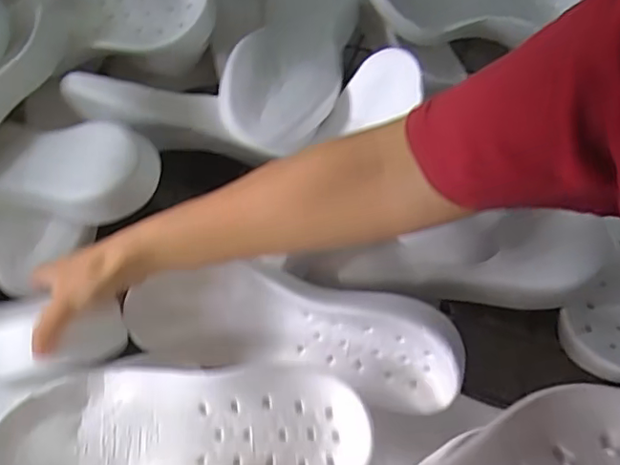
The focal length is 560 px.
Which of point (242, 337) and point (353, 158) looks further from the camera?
point (242, 337)

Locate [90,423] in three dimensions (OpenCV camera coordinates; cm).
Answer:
(-17.8, 15.6, 43.5)

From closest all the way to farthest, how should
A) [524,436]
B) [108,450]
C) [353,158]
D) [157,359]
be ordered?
[524,436] → [353,158] → [108,450] → [157,359]

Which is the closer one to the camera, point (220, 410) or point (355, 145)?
point (355, 145)

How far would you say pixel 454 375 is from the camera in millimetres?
460

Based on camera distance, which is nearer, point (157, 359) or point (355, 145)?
point (355, 145)

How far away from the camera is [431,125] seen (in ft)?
1.08

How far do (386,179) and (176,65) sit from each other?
346 mm

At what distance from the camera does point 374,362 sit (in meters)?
0.50

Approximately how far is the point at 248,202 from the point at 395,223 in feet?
0.32

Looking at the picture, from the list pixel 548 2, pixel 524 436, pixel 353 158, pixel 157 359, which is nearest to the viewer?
pixel 524 436

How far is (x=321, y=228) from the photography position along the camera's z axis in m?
0.39

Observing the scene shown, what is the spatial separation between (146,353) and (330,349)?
167 millimetres

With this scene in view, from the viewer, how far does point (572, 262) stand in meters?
0.54

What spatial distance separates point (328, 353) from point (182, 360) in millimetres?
136

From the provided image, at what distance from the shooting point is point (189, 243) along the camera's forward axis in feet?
1.35

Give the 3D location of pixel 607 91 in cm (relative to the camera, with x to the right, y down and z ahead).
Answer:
(11.9, -5.8, 26.2)

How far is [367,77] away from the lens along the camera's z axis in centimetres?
56.1

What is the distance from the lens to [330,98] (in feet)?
1.91

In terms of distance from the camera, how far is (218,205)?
40.2cm

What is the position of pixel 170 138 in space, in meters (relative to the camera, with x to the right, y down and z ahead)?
(-0.153, -0.103, 0.602)

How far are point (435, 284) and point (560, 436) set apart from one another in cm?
24.9

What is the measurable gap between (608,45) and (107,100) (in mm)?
435
